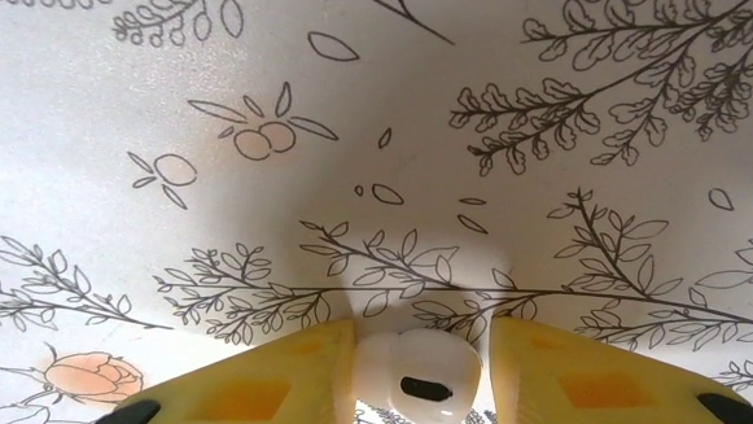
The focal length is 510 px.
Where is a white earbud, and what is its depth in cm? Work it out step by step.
Pixel: (417, 384)
Edge pixels: (367, 337), (470, 410)
Apparent size = √((470 - 367)² + (410 - 337)²) = 126 px
Physical size ≈ 2.2 cm
Distance from the camera = focal length × physical size / apparent size = 510 × 2.2 / 126 = 8.9 cm
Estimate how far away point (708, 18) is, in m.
0.06
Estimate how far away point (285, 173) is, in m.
0.07
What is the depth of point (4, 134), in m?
0.07
